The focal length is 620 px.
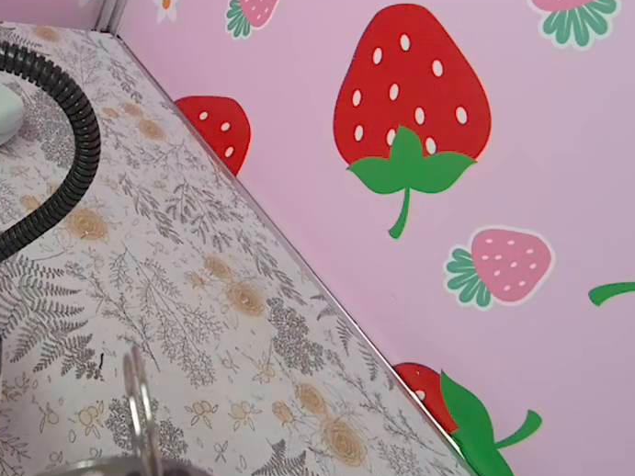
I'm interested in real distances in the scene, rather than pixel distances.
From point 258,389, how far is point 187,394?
0.237 ft

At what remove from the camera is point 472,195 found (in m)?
0.650

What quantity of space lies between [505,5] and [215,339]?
39.1 centimetres

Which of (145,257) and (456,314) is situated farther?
(456,314)

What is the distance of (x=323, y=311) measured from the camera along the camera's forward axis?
2.239 feet

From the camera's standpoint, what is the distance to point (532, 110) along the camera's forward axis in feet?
2.005

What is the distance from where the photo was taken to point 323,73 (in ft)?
2.395

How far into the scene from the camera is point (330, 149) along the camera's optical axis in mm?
733

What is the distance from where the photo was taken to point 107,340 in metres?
0.487

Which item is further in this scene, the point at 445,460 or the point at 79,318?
the point at 445,460

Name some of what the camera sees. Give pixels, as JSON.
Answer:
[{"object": "thin silvery keyring", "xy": [138, 399]}]

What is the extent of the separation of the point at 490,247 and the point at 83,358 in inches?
15.35

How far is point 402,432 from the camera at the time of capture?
619 millimetres

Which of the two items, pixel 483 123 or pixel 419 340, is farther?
pixel 419 340

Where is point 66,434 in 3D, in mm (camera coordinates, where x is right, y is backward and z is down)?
(-173, -413, 127)

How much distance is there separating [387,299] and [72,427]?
1.252 ft

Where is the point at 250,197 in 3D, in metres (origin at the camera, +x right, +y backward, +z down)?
(-0.088, -0.775, -0.049)

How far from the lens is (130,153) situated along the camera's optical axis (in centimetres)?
69.2
